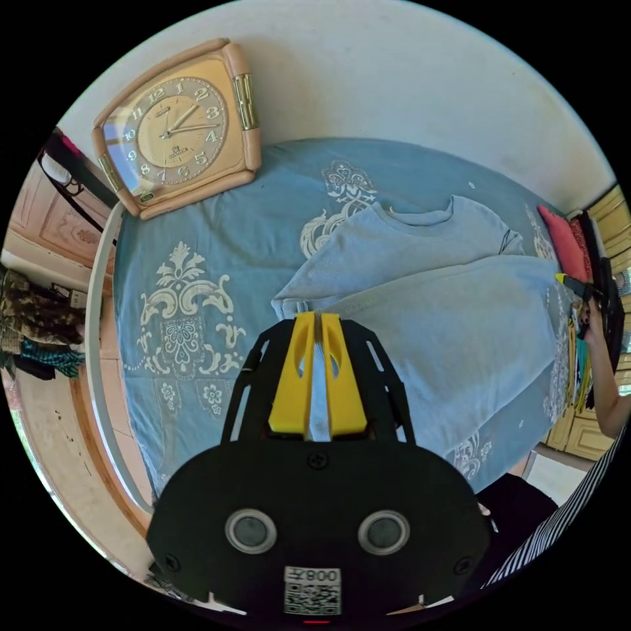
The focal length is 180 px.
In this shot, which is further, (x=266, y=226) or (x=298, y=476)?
(x=266, y=226)

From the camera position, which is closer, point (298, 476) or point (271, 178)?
point (298, 476)

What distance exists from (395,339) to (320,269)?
151 millimetres

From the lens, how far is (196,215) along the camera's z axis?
0.957ft

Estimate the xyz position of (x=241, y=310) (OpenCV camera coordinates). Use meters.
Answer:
(-0.120, -0.016, 0.274)

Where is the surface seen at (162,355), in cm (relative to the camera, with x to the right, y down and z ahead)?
(-28.7, 6.3, 26.4)

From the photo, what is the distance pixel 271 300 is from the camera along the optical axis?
0.902 feet

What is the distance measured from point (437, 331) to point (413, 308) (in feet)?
0.17

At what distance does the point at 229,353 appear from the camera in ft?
0.88

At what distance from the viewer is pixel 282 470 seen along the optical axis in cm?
4.4

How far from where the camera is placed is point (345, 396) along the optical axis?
7.2cm

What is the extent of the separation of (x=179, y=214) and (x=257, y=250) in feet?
0.77

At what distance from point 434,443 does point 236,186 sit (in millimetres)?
579

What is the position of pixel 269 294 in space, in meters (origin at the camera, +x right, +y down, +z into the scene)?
(-0.075, -0.041, 0.276)

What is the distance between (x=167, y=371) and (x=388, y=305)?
39.5 centimetres

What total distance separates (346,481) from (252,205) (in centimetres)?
38.6

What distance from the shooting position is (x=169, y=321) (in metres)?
0.27

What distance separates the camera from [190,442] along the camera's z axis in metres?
0.25

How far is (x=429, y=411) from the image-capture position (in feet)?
0.71

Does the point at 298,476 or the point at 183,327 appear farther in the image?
the point at 183,327

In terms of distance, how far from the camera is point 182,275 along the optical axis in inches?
11.03
